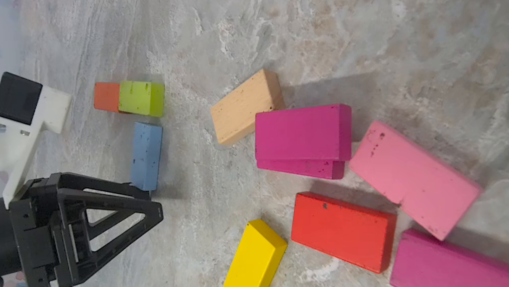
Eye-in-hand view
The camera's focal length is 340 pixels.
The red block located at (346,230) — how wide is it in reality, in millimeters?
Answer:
32 mm
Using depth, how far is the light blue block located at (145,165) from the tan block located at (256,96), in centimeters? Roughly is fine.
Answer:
15 cm
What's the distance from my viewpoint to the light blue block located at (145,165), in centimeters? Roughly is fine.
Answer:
33 cm
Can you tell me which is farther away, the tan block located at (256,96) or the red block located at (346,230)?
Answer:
the tan block
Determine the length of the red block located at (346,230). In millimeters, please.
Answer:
62 mm
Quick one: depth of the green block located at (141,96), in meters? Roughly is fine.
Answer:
0.33 m
